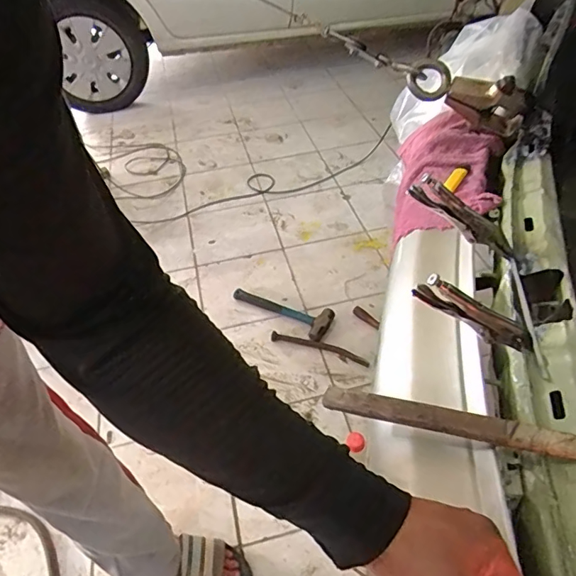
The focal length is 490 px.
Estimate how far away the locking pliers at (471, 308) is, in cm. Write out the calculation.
Edge pixels: (421, 283), (532, 349)
Real span across the view ≈ 12.7 cm
Apparent span = √((532 − 421)² + (349 − 283)²) = 129 px
Depth = focal length × real span ÷ apparent span = 490 × 12.7 ÷ 129 = 48.2 cm
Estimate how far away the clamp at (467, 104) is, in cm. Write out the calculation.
Edge pixels: (406, 76), (527, 112)
Real span across the view ≈ 20.5 cm
Apparent span = √((527 − 406)² + (112 − 76)²) = 126 px
Depth = focal length × real span ÷ apparent span = 490 × 20.5 ÷ 126 = 79.7 cm
